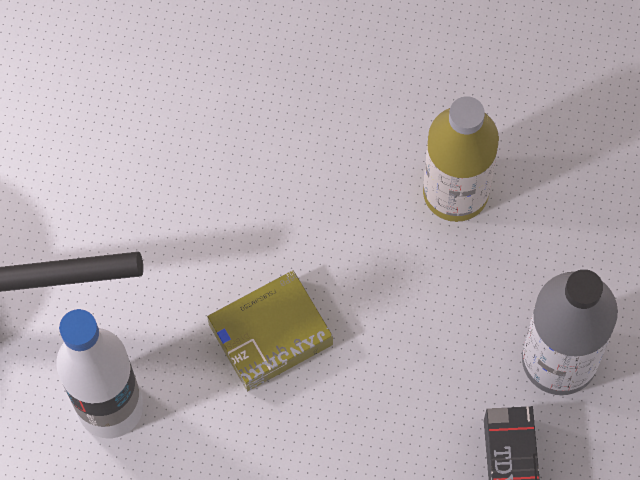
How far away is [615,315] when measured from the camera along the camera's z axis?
1.659 m

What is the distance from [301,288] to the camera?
179.2cm

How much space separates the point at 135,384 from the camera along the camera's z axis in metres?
1.717

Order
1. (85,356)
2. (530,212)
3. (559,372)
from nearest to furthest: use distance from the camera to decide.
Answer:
(85,356) < (559,372) < (530,212)

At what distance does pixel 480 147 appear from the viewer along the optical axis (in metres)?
1.714

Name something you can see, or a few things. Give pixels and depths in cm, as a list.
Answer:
- bottle (460,161): 172.0 cm

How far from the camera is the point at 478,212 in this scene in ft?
6.041

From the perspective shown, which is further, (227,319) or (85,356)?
(227,319)

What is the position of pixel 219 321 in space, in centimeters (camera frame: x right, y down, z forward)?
(-9.1, 7.4, 178.2)

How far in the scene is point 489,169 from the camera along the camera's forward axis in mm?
1753

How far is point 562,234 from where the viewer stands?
1838 millimetres

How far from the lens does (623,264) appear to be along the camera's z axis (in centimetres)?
182.6

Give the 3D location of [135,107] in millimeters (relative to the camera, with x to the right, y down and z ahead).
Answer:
(-177, -127, 1889)

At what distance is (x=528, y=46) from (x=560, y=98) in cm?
6.2

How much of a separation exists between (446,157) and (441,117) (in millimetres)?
36

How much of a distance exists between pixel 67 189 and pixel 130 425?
245 mm

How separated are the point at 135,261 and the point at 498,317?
0.346m

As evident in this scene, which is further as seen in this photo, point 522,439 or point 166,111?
point 166,111
